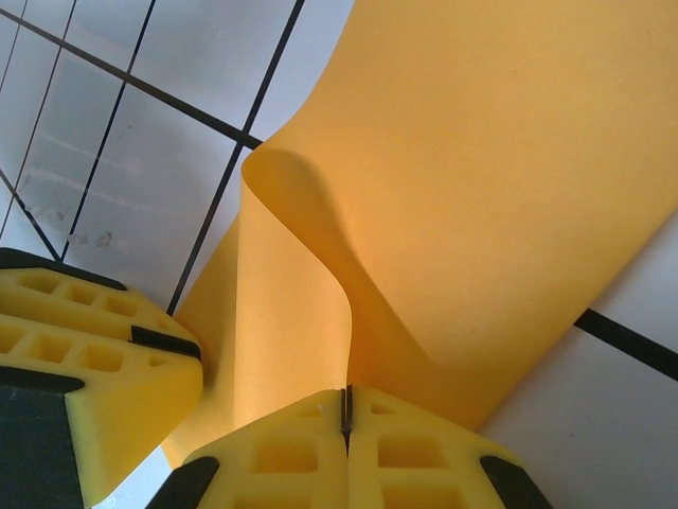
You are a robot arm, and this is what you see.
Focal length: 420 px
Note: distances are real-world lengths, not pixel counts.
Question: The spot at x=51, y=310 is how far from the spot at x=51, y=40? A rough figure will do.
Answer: 237 millimetres

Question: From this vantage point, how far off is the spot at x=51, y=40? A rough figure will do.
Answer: 266 millimetres

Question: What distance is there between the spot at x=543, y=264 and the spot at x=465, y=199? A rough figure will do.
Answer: 21 millimetres

